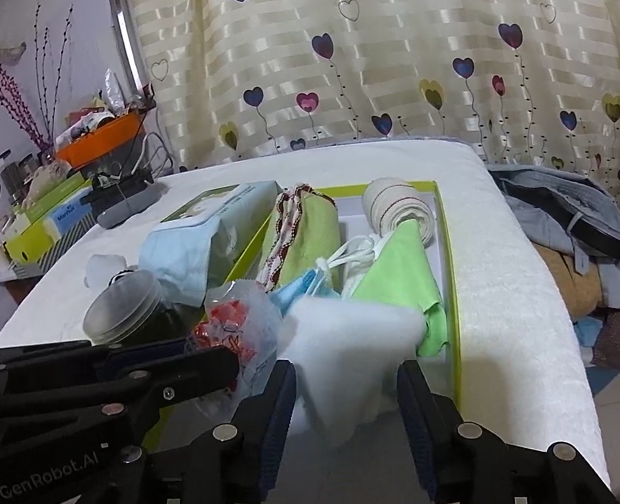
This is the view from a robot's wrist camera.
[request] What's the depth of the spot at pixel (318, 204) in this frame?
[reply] About 10.2 in.
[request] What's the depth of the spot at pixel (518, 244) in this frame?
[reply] About 9.2 in.
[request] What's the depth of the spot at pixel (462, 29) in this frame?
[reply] About 19.6 in.
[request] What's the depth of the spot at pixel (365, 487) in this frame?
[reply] About 4.7 in.
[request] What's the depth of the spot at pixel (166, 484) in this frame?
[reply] About 2.3 in.
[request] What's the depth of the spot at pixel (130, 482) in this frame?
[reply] About 2.0 in.
